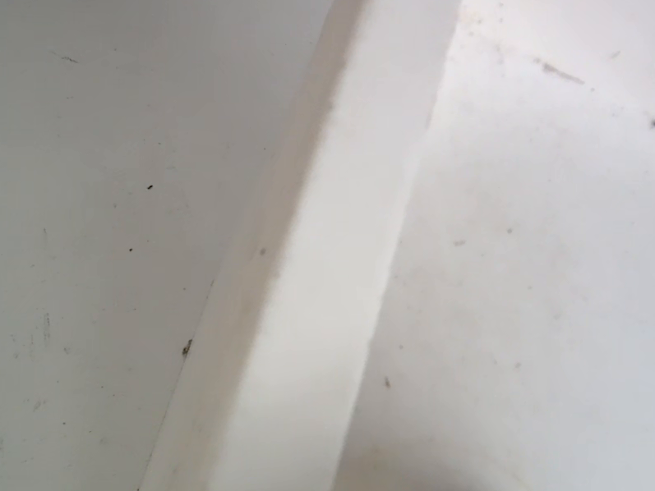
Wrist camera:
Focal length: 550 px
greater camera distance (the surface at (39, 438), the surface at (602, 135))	The surface at (39, 438)
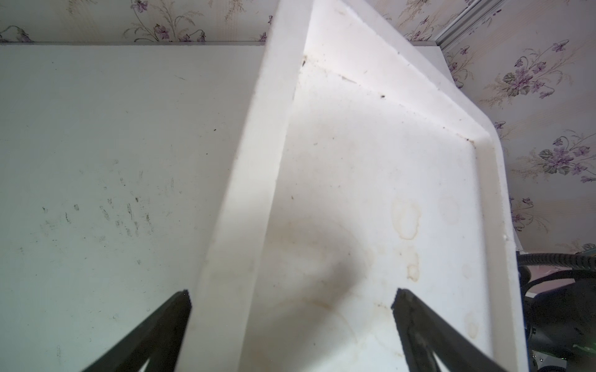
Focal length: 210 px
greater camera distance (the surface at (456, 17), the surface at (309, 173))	The surface at (456, 17)
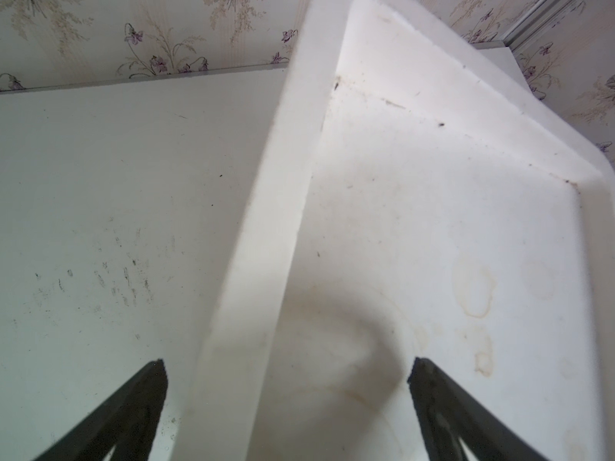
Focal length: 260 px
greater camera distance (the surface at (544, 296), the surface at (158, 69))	The surface at (158, 69)
